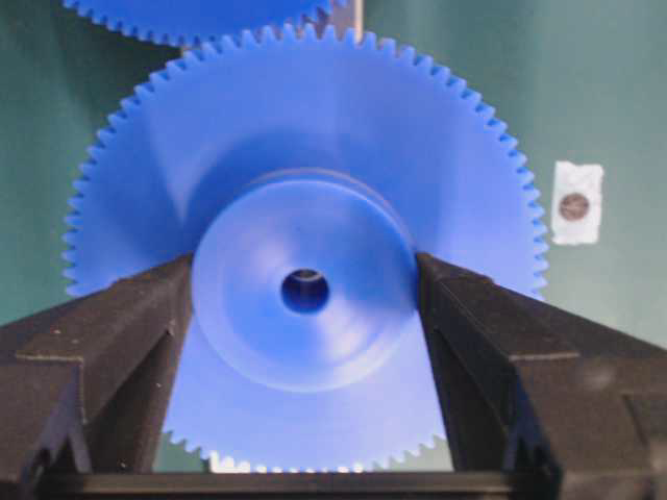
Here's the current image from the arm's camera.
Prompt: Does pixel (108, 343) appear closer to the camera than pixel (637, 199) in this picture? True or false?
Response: True.

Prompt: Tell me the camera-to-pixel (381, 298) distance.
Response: Its depth is about 16.0 centimeters.

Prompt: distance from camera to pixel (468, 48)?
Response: That's 23.7 centimeters.

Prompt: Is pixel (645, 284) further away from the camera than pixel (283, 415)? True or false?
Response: True.

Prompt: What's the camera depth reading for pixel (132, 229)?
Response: Roughly 16.8 centimeters from the viewpoint.

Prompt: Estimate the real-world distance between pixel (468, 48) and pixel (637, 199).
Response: Best guess: 8.9 centimeters.

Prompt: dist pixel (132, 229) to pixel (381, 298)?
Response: Just about 6.5 centimeters.

